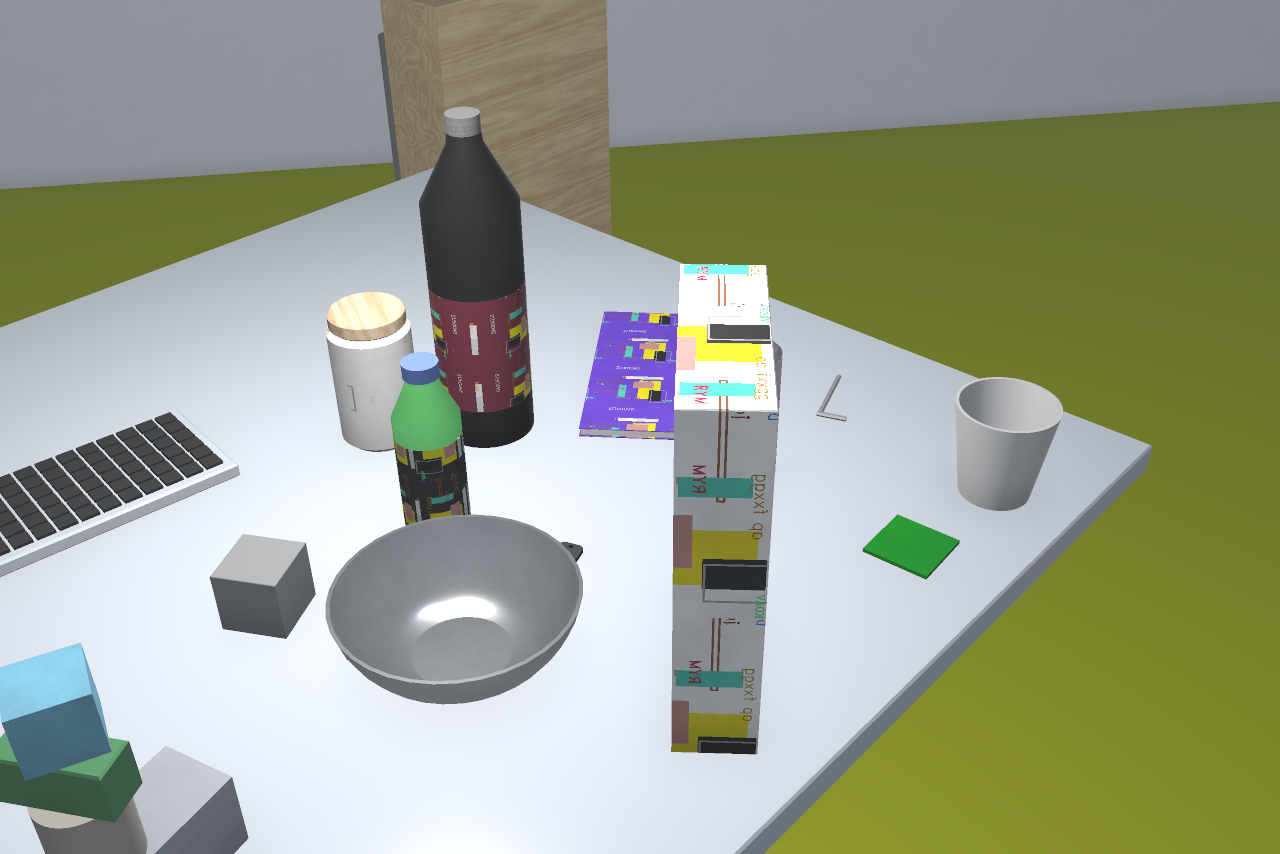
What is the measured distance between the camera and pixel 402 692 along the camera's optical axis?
87.4 cm

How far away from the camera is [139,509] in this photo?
1108mm

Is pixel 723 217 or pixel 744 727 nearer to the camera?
pixel 744 727

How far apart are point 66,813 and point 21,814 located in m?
0.180

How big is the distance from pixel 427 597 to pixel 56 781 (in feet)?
1.165

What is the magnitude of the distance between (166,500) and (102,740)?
469 mm

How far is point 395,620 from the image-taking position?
3.219 ft

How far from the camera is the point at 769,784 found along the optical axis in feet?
2.822

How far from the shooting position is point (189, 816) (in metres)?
0.768

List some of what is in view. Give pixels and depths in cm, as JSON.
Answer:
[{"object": "cup", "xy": [1000, 454], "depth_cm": 107.0}, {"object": "tile", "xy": [911, 546], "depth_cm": 106.7}]

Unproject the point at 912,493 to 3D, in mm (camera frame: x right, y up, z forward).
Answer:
(244, -59, 1135)

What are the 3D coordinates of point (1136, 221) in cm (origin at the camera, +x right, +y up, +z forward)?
(130.6, 54.1, 333.9)

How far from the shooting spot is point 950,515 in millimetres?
1108

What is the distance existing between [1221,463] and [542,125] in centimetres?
158.7

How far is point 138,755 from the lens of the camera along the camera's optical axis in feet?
2.906

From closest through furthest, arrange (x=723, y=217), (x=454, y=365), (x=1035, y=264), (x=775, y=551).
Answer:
1. (x=775, y=551)
2. (x=454, y=365)
3. (x=1035, y=264)
4. (x=723, y=217)

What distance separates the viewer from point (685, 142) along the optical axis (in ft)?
12.597

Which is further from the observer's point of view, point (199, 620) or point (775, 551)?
point (775, 551)
